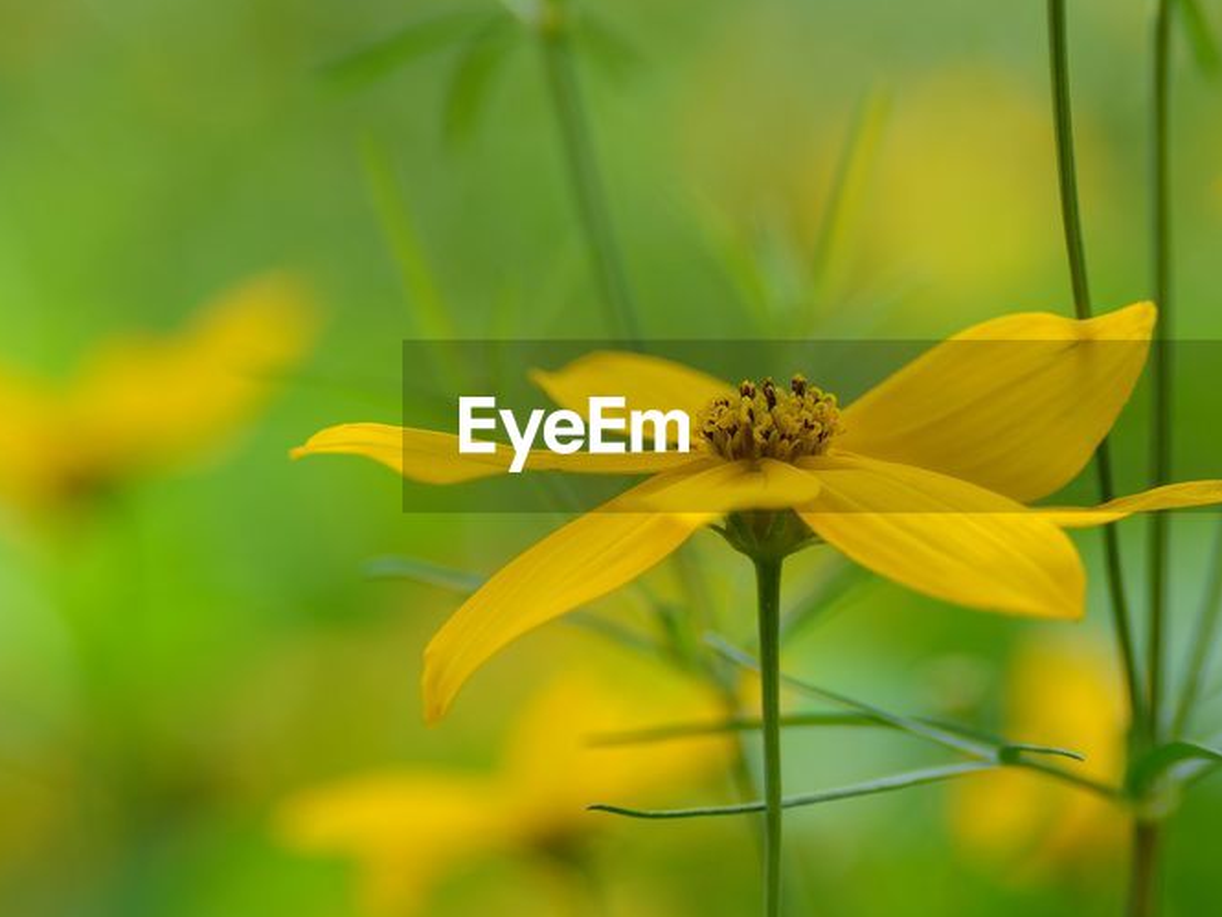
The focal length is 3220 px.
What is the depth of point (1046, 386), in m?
0.17
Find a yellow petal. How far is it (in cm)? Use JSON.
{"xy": [463, 465], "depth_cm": 17.5}
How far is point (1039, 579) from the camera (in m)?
0.16
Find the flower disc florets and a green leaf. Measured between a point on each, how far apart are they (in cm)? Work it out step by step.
Flower disc florets: pixel (770, 421), depth ≈ 18.3 cm
Green leaf: pixel (813, 796), depth ≈ 16.6 cm
Offset in the image plane ≈ 1.9 cm
Depth offset = 18.3 - 16.6 = 1.7 cm
Distance = √(offset in the image plane² + depth offset²) = √(1.9² + 1.7²) = 2.5 cm
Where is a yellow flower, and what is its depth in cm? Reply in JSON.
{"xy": [822, 473], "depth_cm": 17.8}
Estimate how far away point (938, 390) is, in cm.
18.2
